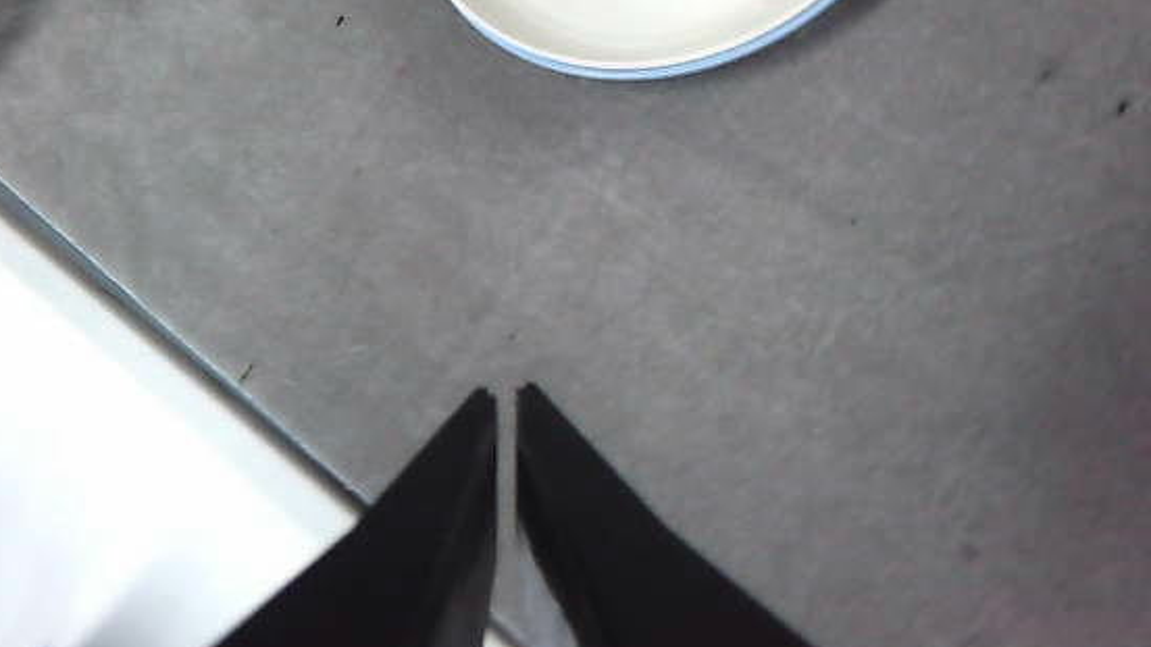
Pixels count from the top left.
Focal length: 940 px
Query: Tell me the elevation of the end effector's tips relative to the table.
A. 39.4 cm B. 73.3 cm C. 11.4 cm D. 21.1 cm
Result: D
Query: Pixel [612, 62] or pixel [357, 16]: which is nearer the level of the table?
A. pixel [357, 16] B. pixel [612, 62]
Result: A
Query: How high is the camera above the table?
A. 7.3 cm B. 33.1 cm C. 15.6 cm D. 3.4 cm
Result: B
